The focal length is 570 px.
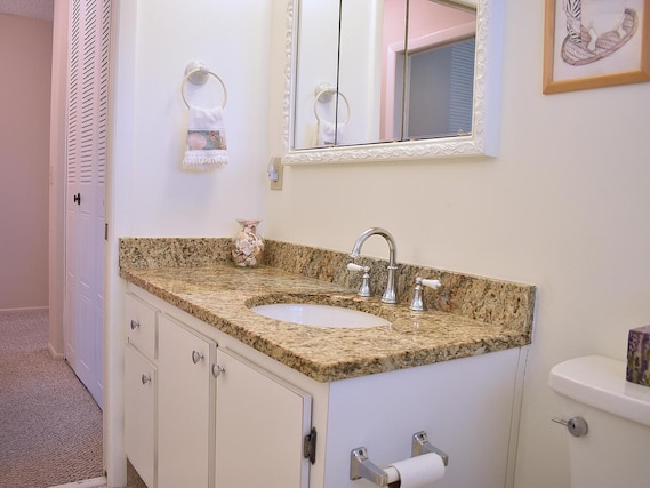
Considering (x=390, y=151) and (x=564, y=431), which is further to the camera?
(x=390, y=151)

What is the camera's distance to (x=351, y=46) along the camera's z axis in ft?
5.68

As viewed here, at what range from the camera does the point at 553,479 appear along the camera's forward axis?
1195mm

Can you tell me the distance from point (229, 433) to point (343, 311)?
448 mm

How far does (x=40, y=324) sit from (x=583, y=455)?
13.5ft

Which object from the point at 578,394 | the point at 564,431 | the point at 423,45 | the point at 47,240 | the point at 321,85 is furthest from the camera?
the point at 47,240

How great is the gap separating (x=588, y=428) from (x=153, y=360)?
46.1 inches

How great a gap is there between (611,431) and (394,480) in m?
0.37

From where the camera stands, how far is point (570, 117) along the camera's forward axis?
1.15 m

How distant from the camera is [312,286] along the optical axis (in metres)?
1.69

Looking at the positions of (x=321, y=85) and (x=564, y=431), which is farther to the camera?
(x=321, y=85)

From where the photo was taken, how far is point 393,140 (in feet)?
5.10

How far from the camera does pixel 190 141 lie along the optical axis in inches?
75.8

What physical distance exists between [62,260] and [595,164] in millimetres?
3064

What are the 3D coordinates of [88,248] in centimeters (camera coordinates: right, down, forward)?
(-118, 2, 279)

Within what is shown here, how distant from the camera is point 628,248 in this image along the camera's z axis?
3.50ft

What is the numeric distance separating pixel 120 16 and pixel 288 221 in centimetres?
87

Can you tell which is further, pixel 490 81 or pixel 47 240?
pixel 47 240

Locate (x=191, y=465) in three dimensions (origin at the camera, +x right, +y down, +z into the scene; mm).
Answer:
(-337, 558, 1414)

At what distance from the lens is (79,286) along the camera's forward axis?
9.65 feet

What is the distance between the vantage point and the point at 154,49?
6.22ft

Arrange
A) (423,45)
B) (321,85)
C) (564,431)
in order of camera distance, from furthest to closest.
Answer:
(321,85) > (423,45) > (564,431)

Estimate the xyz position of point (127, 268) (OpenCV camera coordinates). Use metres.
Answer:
(-0.67, 0.08, 1.89)
